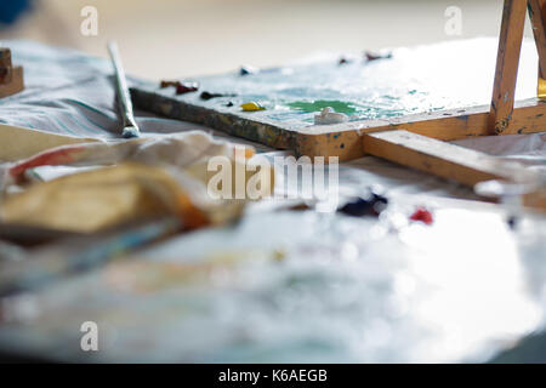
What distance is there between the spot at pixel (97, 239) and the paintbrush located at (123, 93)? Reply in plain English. From the spot at pixel (97, 239) to the paintbrush located at (123, 93) it is 458 mm.
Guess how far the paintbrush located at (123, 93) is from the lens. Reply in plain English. The distance between the lens and the paintbrush located at (123, 93) is 1032 mm.
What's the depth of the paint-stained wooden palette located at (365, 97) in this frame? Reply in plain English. Relative to the camera, the paint-stained wooden palette located at (365, 97) sits at a depth of 982 mm.
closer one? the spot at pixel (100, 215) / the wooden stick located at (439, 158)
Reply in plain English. In the comparison between the spot at pixel (100, 215) and the wooden stick located at (439, 158), the closer to the camera is the spot at pixel (100, 215).
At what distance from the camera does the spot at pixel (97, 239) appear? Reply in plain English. From where the picture was taken, the spot at pixel (97, 239) is about 594 mm away.
